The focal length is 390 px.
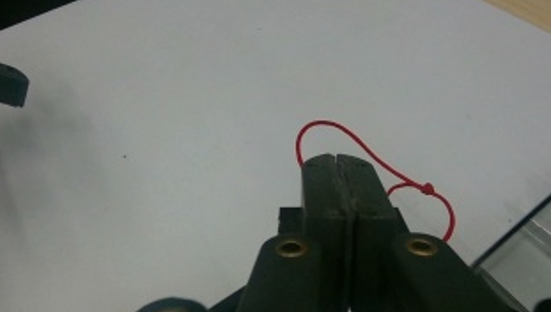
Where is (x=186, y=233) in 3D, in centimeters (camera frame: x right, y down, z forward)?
(-4.7, 4.2, 21.0)

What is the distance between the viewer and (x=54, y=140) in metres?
0.267

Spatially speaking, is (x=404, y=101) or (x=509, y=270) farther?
(x=404, y=101)

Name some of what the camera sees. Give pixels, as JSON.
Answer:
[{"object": "thin red cord", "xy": [427, 190]}]

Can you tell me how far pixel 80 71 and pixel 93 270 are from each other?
0.175 metres

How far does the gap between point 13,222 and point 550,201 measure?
295mm

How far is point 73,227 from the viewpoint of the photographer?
222 millimetres

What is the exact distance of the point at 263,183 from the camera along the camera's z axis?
223 mm

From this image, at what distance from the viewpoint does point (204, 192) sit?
8.87 inches

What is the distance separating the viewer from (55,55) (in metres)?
0.329

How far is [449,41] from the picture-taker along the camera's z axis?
0.926ft

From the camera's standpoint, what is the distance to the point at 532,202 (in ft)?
0.638

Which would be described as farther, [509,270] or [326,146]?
[326,146]

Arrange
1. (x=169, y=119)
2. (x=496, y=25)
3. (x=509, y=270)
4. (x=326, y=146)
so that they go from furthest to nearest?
(x=496, y=25)
(x=169, y=119)
(x=326, y=146)
(x=509, y=270)

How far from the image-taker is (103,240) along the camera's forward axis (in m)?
0.214

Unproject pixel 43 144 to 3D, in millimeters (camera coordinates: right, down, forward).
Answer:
(-154, -8, 266)

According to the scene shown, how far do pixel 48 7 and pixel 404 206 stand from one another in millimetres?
381

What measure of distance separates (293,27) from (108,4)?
0.596ft
